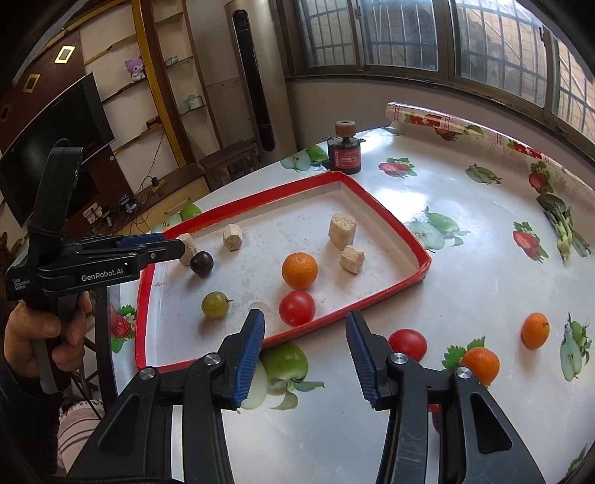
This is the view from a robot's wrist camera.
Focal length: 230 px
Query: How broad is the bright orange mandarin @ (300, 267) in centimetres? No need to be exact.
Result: around 3 centimeters
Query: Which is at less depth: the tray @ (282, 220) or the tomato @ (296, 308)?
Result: the tomato
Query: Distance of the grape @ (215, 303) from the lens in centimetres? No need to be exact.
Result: around 20 centimeters
